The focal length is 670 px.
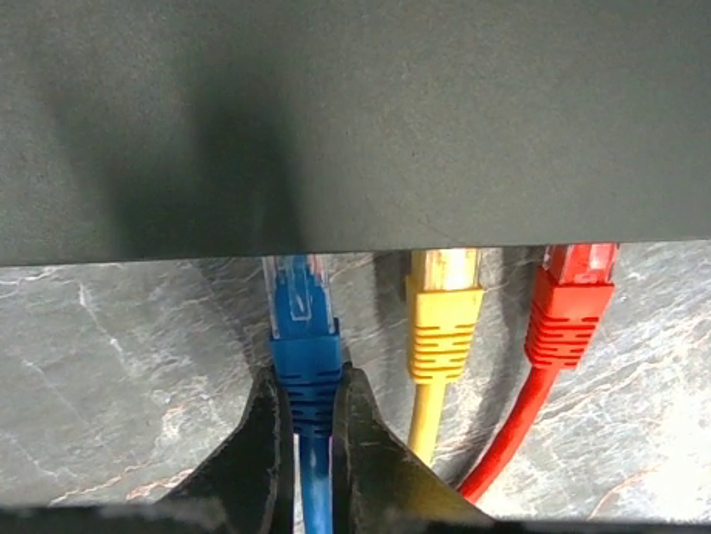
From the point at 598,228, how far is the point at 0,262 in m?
0.099

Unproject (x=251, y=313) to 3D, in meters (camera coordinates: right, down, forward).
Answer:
(-0.022, 0.010, 0.142)

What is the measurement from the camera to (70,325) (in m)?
0.136

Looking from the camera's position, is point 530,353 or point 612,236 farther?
point 530,353

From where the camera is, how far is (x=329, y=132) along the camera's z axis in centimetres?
10.3

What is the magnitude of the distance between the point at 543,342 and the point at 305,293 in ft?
0.176

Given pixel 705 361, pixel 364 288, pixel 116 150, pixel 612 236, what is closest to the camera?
pixel 116 150

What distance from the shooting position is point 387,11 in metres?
0.098

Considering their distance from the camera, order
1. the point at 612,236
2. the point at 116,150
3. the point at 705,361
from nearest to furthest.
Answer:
the point at 116,150 < the point at 612,236 < the point at 705,361

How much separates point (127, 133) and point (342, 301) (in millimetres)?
61

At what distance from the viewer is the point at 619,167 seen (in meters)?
0.115

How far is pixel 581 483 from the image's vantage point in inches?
7.08

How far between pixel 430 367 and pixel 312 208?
0.049m

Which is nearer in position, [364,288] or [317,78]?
[317,78]

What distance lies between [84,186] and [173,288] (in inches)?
1.61

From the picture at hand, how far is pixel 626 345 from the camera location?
0.162 metres

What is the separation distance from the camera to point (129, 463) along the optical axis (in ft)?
0.501

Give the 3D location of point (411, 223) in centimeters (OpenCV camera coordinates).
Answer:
(0.9, -0.7, 11.1)

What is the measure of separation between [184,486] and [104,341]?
0.215ft

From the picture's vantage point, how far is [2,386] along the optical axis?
139 millimetres

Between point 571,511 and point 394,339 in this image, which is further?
point 571,511

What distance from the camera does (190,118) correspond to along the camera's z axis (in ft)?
0.322

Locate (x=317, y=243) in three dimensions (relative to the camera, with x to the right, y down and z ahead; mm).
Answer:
(-6, -4, 109)
